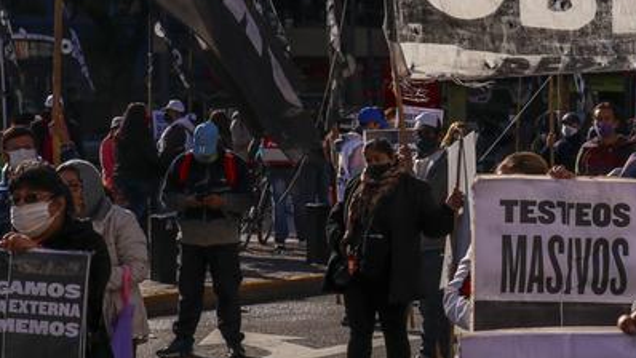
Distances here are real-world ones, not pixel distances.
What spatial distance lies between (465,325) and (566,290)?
0.74 meters

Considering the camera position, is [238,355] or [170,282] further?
[170,282]

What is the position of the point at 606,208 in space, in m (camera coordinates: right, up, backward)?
(1.40, -0.14, -8.99)

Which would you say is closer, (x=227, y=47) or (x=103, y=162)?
(x=227, y=47)

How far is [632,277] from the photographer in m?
8.96

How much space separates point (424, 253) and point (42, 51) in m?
33.7

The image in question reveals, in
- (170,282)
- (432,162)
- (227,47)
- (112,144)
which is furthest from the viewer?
(112,144)

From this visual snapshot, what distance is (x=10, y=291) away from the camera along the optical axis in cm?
746

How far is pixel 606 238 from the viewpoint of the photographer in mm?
9016

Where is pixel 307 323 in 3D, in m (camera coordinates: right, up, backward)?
(-0.09, -1.29, -16.56)

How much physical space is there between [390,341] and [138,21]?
1530 inches

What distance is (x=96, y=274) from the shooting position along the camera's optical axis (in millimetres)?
7576

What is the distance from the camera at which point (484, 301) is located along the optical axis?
9.13 m

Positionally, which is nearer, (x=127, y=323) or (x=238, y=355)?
(x=127, y=323)

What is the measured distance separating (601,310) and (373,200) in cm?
276

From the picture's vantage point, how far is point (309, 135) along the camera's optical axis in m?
11.4

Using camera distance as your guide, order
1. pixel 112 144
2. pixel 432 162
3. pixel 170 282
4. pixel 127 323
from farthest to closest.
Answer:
1. pixel 112 144
2. pixel 170 282
3. pixel 432 162
4. pixel 127 323

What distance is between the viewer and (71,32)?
30575mm

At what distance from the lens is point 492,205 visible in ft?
29.8

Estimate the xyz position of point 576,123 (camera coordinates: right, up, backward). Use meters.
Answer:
(3.70, 0.80, -26.55)

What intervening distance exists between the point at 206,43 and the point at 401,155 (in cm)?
142

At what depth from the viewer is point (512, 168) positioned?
9720 mm

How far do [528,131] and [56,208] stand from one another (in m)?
35.1
